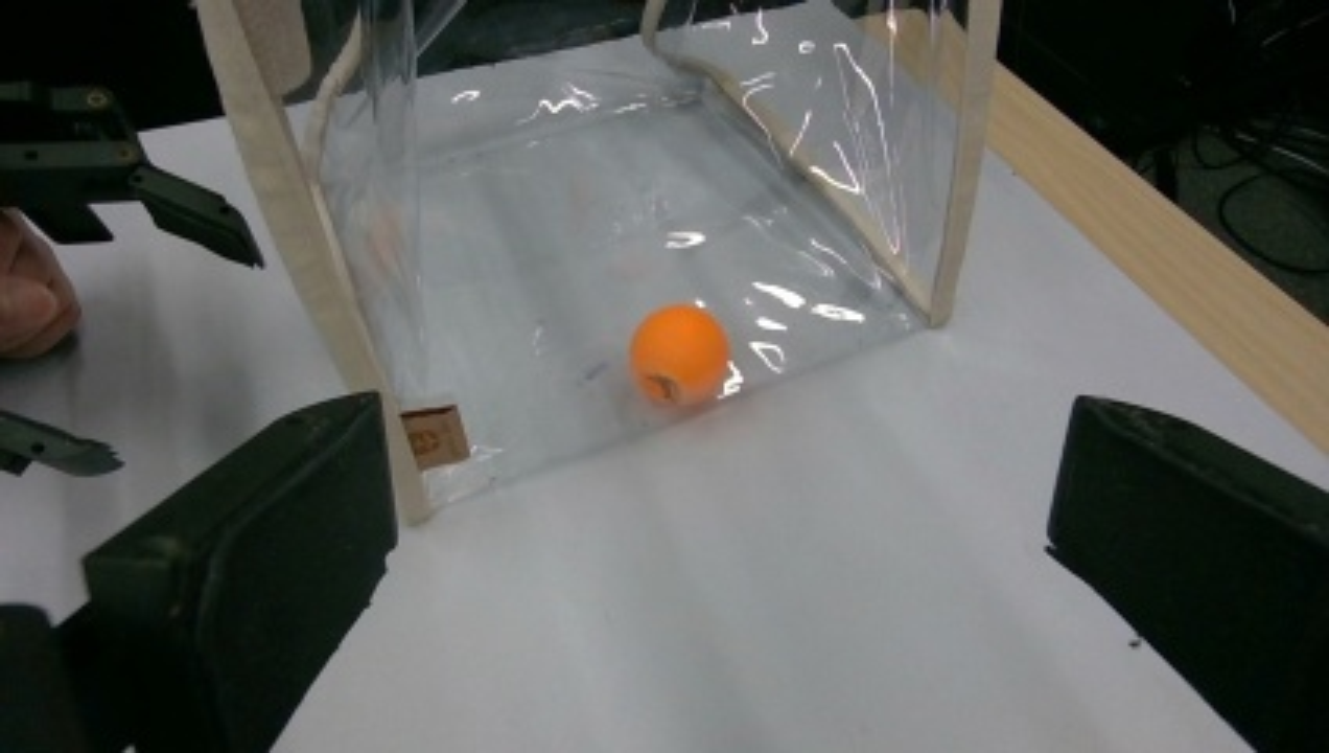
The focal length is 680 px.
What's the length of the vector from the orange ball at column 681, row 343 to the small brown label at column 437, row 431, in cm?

Approx. 9.8 centimeters

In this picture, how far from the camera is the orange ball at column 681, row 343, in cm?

Approx. 26.8 centimeters

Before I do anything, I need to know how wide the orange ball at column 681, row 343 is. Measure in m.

Approx. 0.039 meters

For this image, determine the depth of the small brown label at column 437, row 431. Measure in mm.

Approx. 221 millimeters

